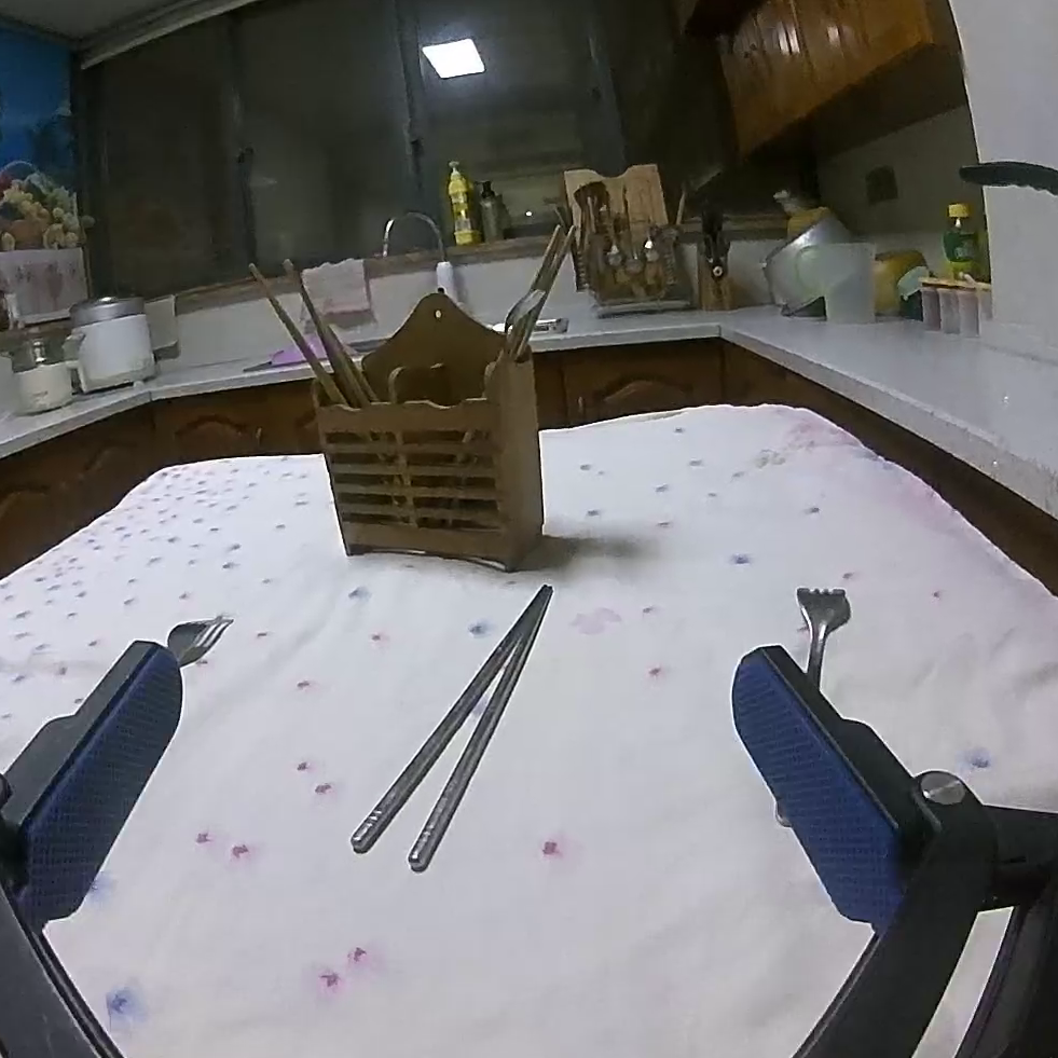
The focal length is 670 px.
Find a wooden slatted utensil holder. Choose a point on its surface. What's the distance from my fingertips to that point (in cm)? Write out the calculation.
Where the fingertips would meet: pixel (459, 638), depth ≈ 12.9 cm
Wooden slatted utensil holder: pixel (436, 467), depth ≈ 44.6 cm
Ahead = object depth − fingertip depth = 44.6 − 12.9 = 31.7 cm
Right of the fingertips ≈ -1.3 cm
Down from the fingertips ≈ -2.8 cm
Distance = √(ahead² + right² + down²) = √(31.7² + (-1.3)² + (-2.8)²) = 31.8 cm
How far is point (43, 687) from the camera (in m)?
0.33
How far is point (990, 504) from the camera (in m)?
0.37
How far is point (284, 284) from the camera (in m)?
2.08
